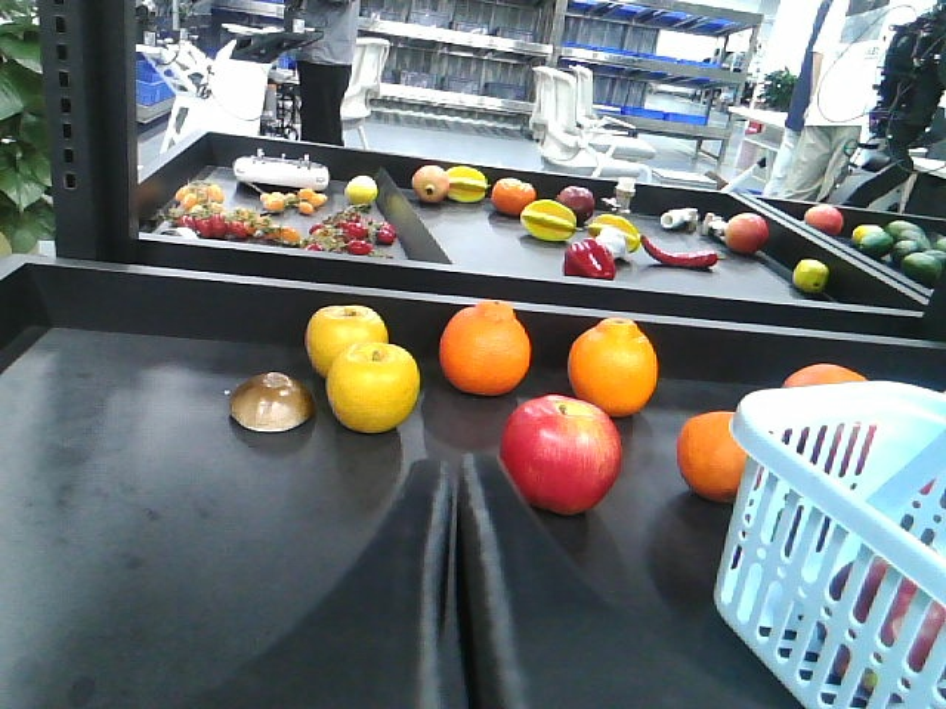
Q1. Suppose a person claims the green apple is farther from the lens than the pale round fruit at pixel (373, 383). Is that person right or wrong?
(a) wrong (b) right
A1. b

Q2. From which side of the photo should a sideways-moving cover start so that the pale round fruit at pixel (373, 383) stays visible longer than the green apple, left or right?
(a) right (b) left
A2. a

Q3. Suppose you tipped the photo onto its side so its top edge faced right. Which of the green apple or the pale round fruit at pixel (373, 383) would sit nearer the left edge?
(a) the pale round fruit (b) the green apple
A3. a

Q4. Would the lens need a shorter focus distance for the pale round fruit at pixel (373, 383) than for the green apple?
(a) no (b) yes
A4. b

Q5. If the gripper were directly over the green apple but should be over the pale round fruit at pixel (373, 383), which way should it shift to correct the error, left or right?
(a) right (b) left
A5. b

